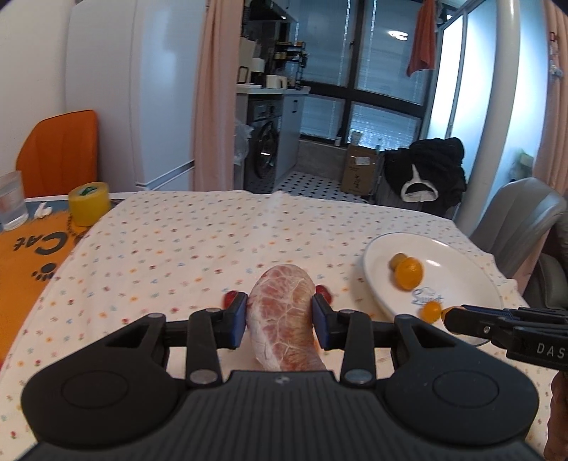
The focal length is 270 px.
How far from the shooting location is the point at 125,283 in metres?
0.272

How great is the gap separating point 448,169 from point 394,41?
6.402 ft

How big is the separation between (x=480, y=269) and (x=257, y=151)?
5.372 ft

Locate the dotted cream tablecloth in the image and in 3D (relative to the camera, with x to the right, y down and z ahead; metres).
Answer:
[178, 248], at (-0.141, 0.016, 0.342)

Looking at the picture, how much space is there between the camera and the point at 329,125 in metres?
2.664

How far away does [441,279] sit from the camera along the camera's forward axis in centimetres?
33.0

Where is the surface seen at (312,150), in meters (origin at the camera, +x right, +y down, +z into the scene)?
(0.331, -0.942, 2.744)

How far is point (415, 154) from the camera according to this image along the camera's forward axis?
1100mm

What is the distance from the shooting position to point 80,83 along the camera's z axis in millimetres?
703

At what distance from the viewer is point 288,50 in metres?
2.264

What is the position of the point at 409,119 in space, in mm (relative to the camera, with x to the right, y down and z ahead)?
(1337, -1230, 2326)

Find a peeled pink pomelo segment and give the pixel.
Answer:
(286, 319)

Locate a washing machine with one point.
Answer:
[266,149]

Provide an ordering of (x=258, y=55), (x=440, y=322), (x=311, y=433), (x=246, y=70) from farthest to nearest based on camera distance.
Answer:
(x=258, y=55)
(x=246, y=70)
(x=440, y=322)
(x=311, y=433)

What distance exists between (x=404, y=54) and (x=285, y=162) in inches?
68.14

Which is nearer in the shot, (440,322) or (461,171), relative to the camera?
(440,322)

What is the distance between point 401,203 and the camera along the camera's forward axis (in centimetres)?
118.3

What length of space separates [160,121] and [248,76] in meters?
1.039

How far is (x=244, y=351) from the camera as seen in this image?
224mm

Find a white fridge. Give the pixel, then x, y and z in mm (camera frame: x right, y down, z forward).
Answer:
[142, 92], at (-469, -488, 704)

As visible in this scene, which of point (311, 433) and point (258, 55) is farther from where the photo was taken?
point (258, 55)
